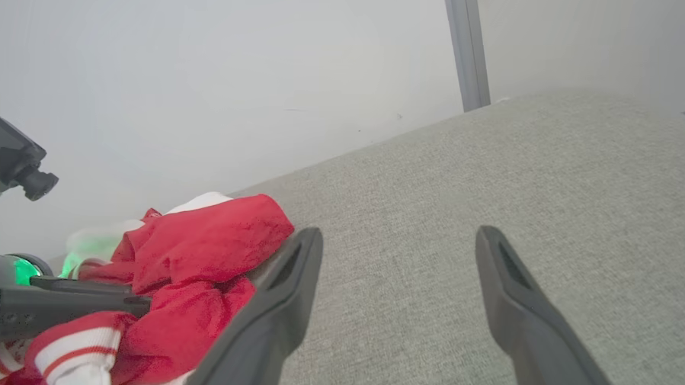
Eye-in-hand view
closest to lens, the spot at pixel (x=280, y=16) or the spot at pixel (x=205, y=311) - The spot at pixel (x=205, y=311)
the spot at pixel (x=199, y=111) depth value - 52 cm
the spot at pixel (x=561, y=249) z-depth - 21 cm
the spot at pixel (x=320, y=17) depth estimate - 48 cm
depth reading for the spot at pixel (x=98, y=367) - 19 cm
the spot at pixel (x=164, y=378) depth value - 21 cm
